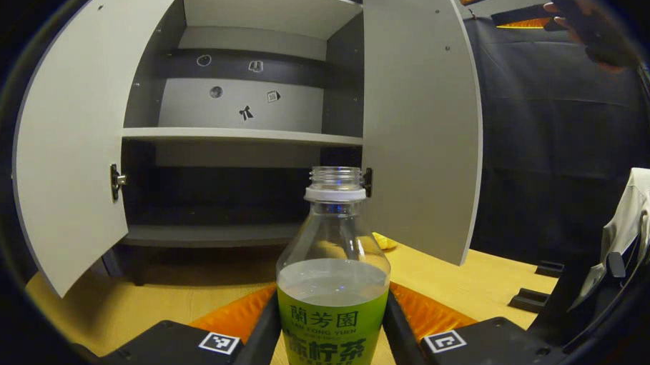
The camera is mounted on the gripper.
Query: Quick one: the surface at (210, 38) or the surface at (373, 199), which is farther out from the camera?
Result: the surface at (210, 38)
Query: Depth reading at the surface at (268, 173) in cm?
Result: 65.4 cm
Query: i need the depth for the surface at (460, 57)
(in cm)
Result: 22.7 cm
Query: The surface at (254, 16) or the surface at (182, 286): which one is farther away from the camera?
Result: the surface at (254, 16)
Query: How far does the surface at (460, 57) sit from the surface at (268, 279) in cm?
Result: 57.6 cm
